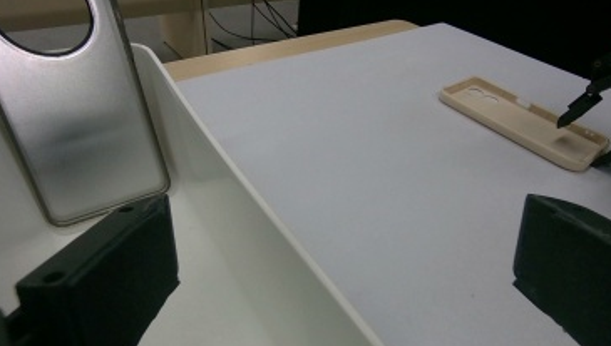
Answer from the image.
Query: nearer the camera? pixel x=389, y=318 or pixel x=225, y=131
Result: pixel x=389, y=318
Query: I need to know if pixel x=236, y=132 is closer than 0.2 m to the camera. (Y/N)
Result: N
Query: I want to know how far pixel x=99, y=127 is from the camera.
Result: 0.237 m
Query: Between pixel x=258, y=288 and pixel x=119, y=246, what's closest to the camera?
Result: pixel x=119, y=246
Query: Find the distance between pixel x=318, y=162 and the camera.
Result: 0.321 m
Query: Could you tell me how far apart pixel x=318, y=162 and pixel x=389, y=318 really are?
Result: 0.150 m
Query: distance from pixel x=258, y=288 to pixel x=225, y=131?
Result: 0.196 m
